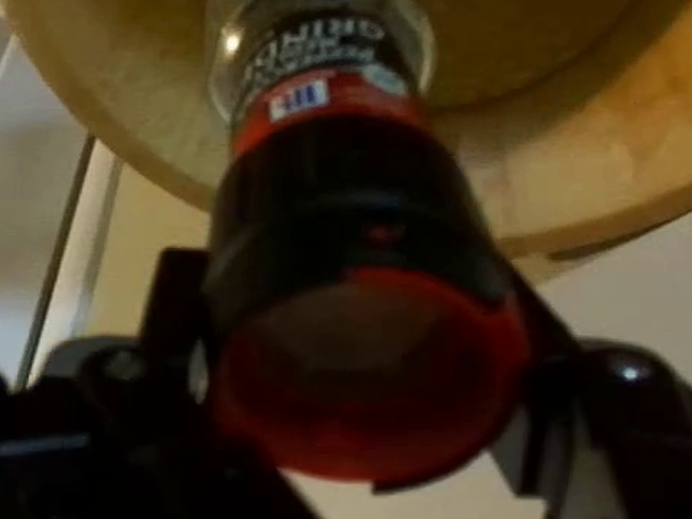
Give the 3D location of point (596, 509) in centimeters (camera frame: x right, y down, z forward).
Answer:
(2.6, 2.7, 12.4)

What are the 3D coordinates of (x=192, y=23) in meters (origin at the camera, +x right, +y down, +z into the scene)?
(-0.061, -0.094, 0.415)

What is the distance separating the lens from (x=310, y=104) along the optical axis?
6.81 inches

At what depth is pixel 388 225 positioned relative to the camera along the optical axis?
147 millimetres

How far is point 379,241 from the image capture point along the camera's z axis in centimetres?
14.5

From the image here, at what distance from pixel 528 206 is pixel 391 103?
0.890 ft

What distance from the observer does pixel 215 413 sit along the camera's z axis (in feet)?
0.492

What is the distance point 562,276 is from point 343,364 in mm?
326

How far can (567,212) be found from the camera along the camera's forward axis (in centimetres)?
43.3

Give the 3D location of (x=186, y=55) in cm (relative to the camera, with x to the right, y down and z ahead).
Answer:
(-6.2, -8.1, 41.2)

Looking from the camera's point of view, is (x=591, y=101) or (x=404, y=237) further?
(x=591, y=101)

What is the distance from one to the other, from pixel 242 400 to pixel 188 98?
27.7 cm

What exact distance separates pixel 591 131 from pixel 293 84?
0.915ft

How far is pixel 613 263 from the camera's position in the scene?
17.95 inches

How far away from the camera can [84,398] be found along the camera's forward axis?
0.121m

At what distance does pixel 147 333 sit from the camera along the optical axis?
0.137m

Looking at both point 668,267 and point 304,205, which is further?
point 668,267

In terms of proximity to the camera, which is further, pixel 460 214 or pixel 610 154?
pixel 610 154

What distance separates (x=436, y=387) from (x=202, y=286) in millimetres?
35

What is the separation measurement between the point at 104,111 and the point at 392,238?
10.10 inches

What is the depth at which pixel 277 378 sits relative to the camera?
0.492ft

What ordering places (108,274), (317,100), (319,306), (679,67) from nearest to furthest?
(319,306) → (317,100) → (679,67) → (108,274)

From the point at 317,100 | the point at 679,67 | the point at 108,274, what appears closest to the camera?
the point at 317,100
